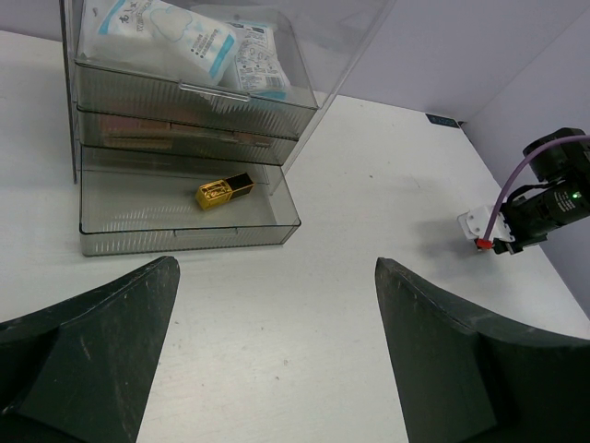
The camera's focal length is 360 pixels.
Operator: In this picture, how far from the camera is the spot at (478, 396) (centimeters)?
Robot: Around 6.8 centimeters.
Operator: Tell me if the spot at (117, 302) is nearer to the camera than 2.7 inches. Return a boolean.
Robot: False
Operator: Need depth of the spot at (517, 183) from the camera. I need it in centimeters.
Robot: 85.8 centimeters or so.
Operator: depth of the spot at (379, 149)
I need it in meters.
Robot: Roughly 0.704 meters from the viewpoint.
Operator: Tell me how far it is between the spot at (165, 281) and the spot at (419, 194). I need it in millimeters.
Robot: Close to 625 millimeters.
